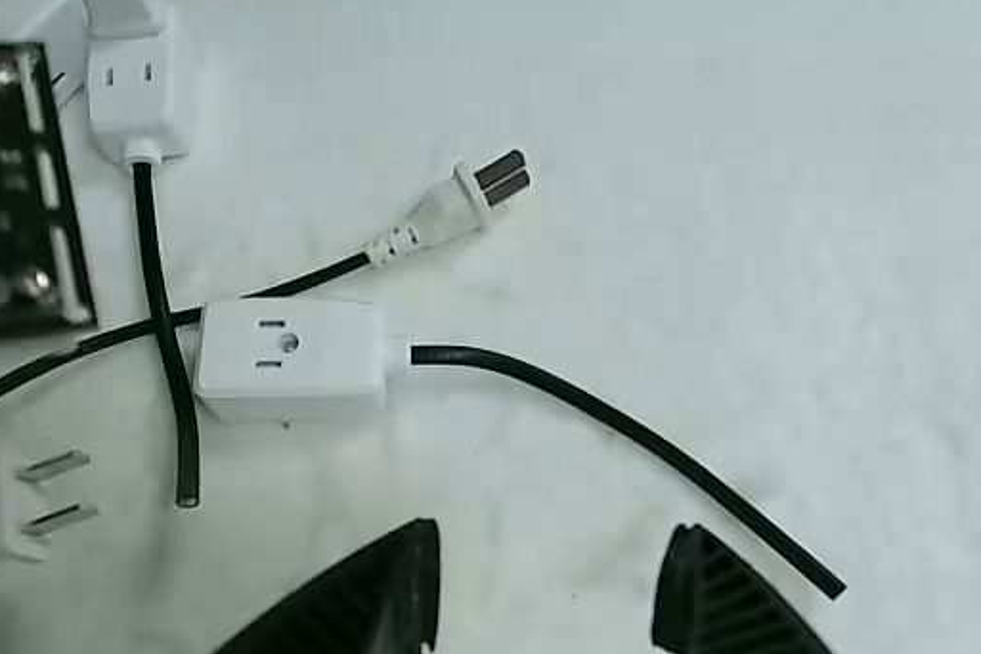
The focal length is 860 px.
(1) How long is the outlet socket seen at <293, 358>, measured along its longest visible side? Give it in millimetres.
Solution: 48mm.
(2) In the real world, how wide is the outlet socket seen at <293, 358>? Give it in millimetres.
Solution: 32mm.
